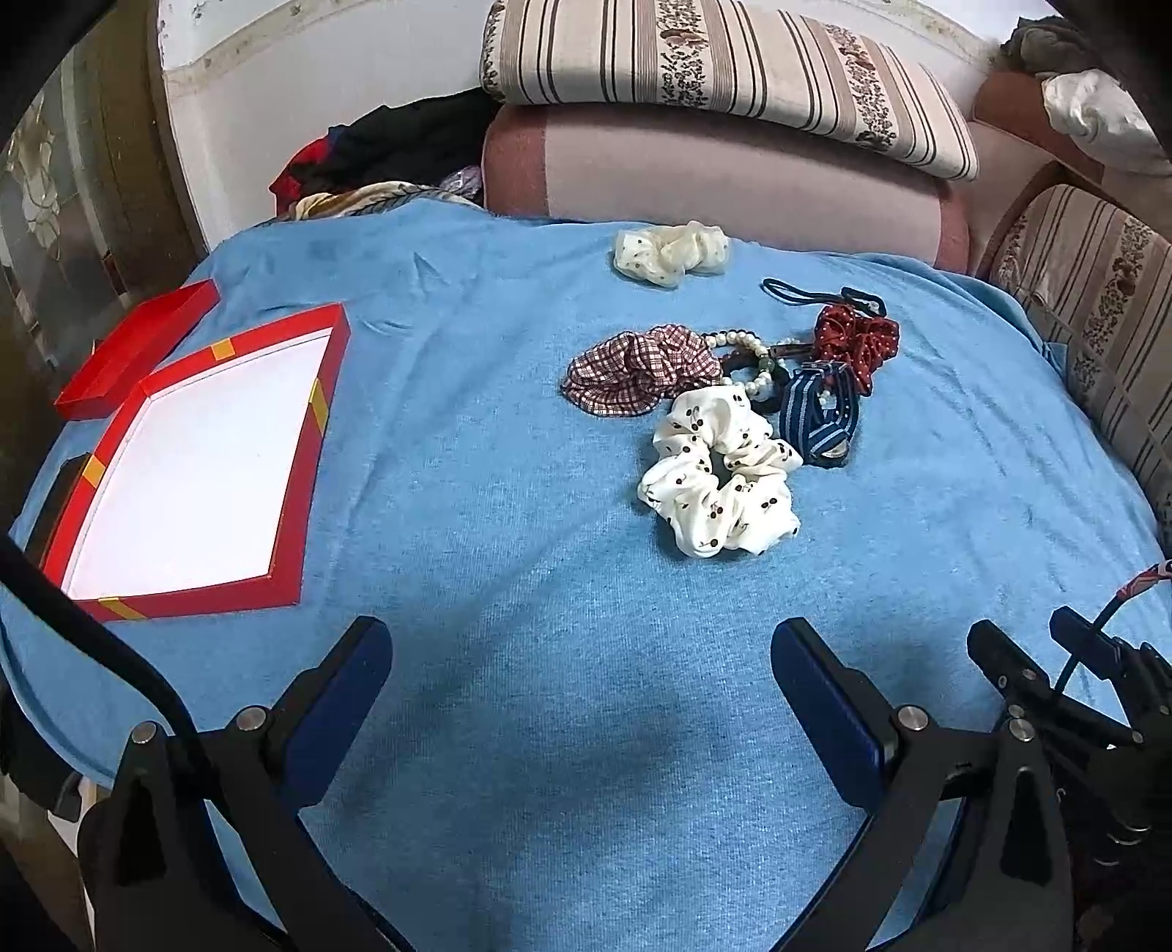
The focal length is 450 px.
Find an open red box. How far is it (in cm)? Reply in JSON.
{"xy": [195, 469], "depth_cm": 23.5}
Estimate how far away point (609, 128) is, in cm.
45.7
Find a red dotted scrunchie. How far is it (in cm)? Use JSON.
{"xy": [857, 340], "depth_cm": 27.9}
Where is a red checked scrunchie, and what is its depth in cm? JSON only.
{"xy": [637, 370], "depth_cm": 25.3}
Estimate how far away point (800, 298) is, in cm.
37.6
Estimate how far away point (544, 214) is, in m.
0.542
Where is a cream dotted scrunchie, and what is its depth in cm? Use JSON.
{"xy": [671, 253], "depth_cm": 36.7}
